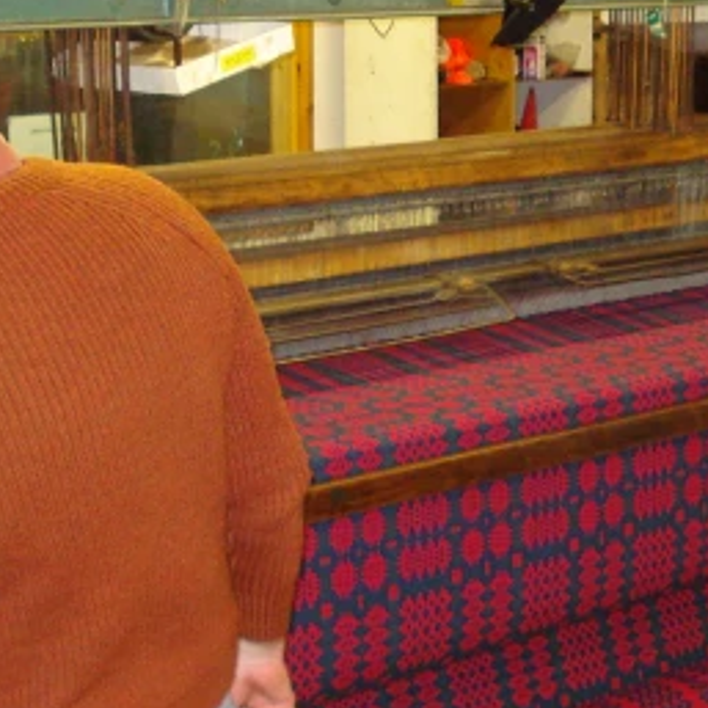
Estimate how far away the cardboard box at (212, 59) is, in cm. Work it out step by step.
Edge pixels: (129, 81), (294, 30)
Real span: about 27.6 cm
Apparent span = sqrt((294 - 129)^2 + (81 - 30)^2) = 173 px
Focal length: about 2130 px
Distance = focal length * real span / apparent span = 2130 * 27.6 / 173 = 339.8 cm
